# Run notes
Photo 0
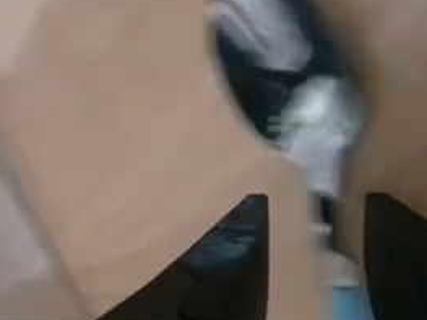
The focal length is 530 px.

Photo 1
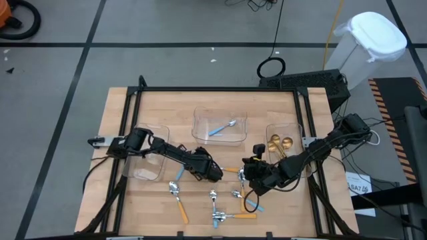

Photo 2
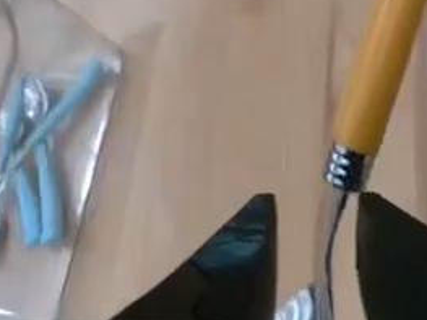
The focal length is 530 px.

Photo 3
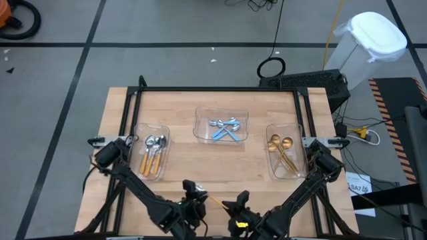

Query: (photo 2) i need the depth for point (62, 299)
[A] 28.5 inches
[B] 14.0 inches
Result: [B] 14.0 inches
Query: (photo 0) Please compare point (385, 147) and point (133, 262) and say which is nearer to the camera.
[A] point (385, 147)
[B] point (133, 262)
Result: [A] point (385, 147)
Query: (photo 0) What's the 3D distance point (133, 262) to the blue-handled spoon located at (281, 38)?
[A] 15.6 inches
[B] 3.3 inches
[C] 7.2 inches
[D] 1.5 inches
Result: [B] 3.3 inches
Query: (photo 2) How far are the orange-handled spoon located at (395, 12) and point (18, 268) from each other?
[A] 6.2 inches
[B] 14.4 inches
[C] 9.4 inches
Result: [B] 14.4 inches
